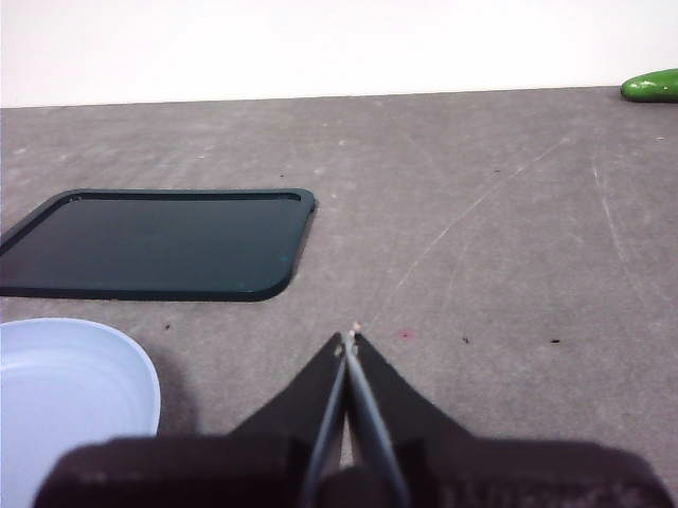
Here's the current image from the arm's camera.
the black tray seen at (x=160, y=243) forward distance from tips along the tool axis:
27.7cm
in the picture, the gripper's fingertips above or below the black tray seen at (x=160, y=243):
Below
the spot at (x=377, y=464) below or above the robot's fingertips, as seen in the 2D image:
Below
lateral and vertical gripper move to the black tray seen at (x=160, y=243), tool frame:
Left 15.8cm, down 6.8cm
